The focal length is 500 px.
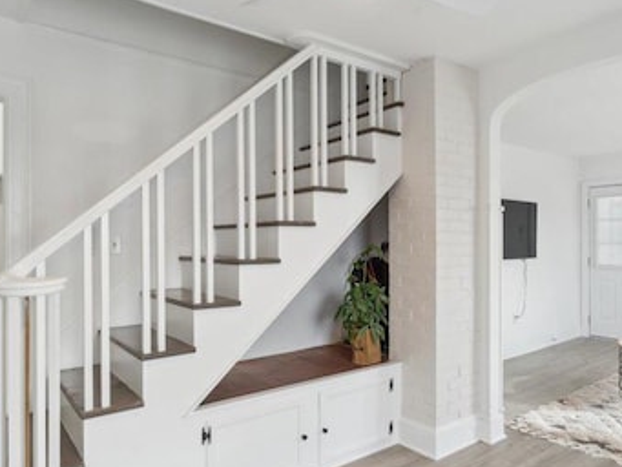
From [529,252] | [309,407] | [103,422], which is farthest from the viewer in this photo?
[529,252]

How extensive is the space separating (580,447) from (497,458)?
1.93 ft

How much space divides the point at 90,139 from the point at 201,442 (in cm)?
187

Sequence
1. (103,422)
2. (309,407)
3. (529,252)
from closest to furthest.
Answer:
(103,422), (309,407), (529,252)

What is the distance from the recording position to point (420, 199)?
3176 mm

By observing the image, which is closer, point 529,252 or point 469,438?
point 469,438

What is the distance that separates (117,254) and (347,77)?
70.3 inches

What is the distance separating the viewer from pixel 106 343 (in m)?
2.32

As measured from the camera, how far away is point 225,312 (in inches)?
102

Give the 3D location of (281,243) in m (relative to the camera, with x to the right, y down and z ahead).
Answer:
(-0.14, 0.05, 2.79)

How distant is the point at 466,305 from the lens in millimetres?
3244

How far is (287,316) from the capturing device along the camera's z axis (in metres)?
3.76

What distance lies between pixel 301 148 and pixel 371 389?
1.80m

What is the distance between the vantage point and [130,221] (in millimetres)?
3297

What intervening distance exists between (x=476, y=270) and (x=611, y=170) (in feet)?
13.3

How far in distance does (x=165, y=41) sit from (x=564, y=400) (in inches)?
158

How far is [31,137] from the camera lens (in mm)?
3015

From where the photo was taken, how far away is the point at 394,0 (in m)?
2.42

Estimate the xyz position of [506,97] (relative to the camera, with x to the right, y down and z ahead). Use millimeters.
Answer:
(1272, -881, 3103)

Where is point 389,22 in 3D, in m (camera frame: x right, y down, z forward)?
(0.43, -1.14, 2.66)

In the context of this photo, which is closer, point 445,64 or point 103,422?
point 103,422

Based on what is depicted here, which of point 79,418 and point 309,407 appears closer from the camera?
point 79,418

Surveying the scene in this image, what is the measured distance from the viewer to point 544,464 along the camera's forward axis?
2.89m
